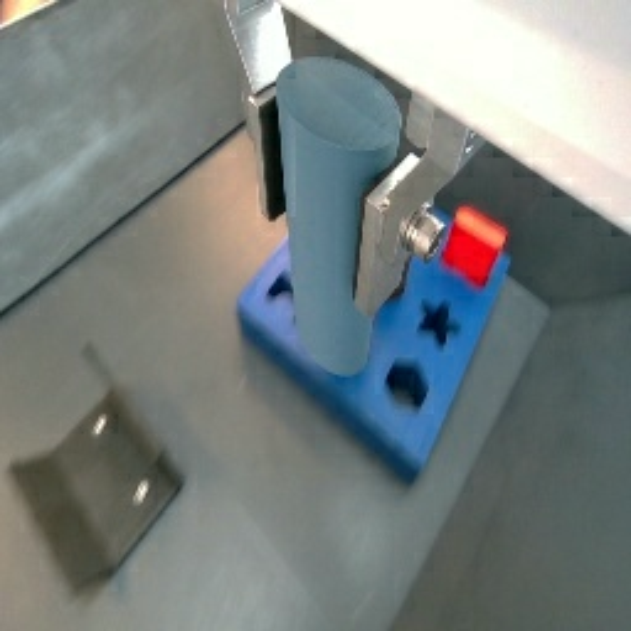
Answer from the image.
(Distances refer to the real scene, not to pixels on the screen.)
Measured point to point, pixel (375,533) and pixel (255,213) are 35 centimetres apart.
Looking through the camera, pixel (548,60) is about 6 centimetres away.
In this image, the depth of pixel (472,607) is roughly 30 centimetres.
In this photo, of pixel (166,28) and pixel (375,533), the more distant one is pixel (166,28).
